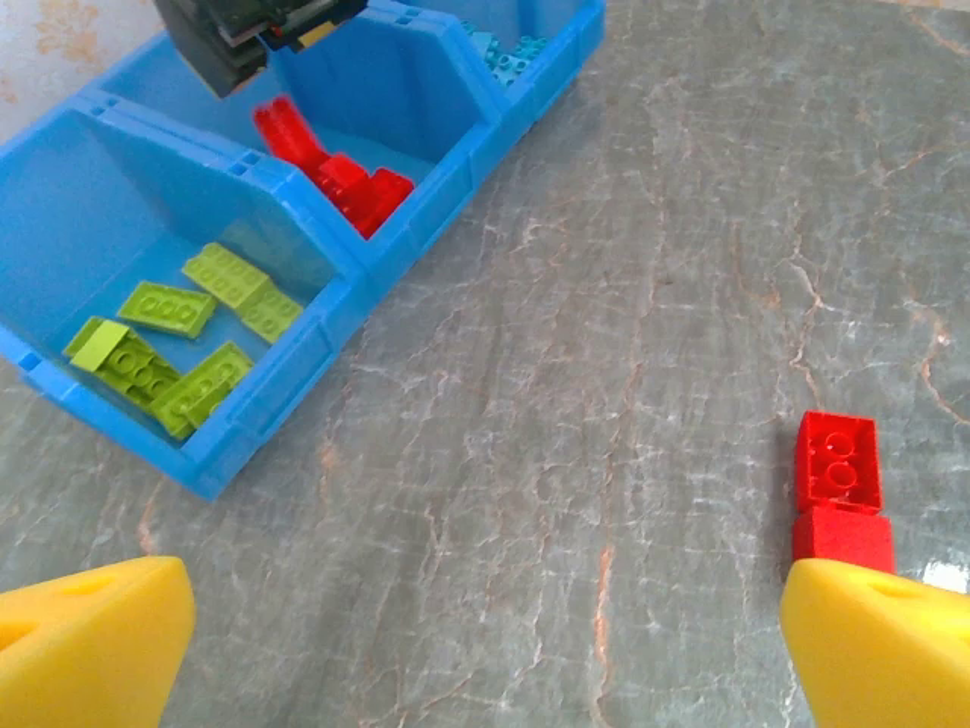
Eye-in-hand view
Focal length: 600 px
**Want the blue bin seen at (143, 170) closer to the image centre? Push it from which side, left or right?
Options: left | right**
left

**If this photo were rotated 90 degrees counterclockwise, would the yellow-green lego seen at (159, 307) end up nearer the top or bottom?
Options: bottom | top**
bottom

